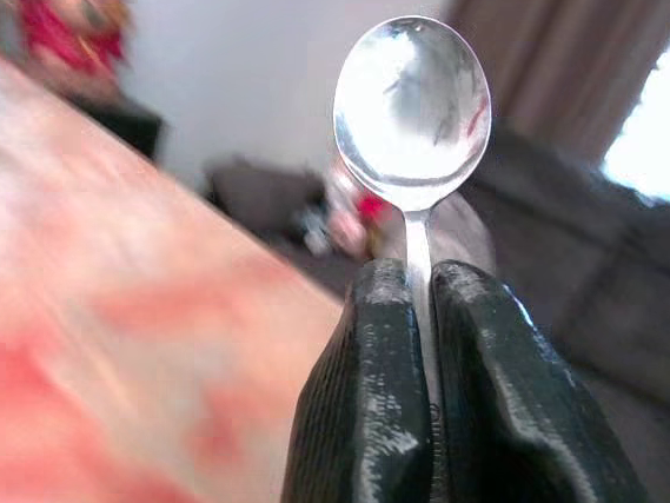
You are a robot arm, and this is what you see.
Operator: What's the spatial distance between the spoon located at <411, 103> and the spot at pixel <466, 73> in mm? No need to be exact. Digits only.
Robot: 17
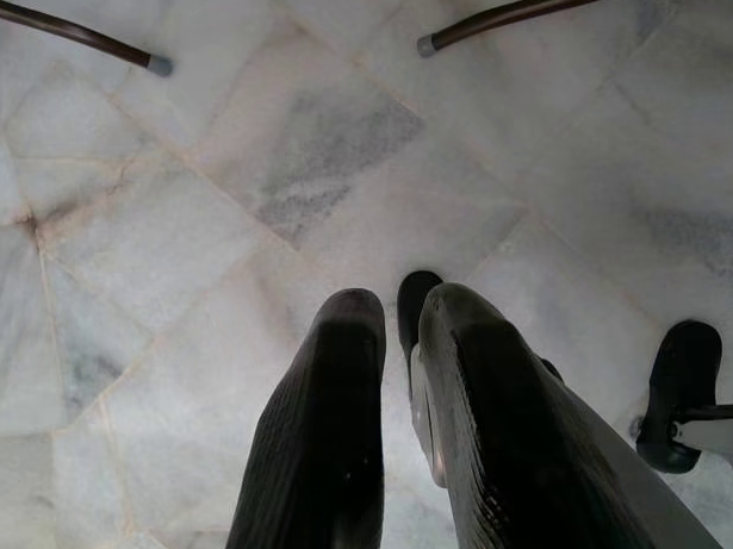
Operator: What's the spatial distance between the pale tiled floor located at <219, 225> and the spot at pixel <722, 247> in mm? No need to be exact. Digits only.
Robot: 687
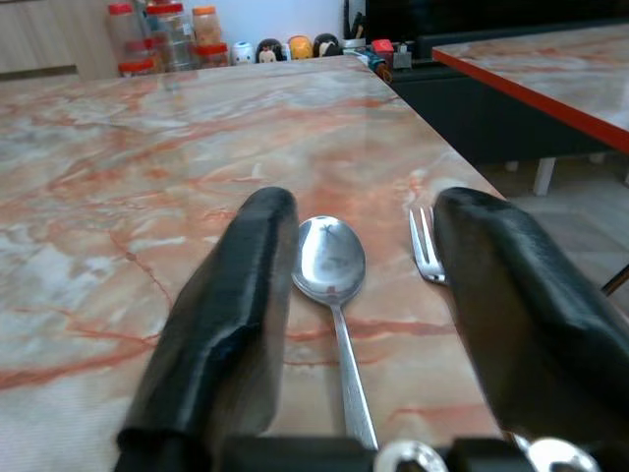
Operator: What's the spatial distance between the spoon located at <335, 270> and the spot at pixel <134, 65> in mm? No need to be exact. Digits only.
Robot: 1386
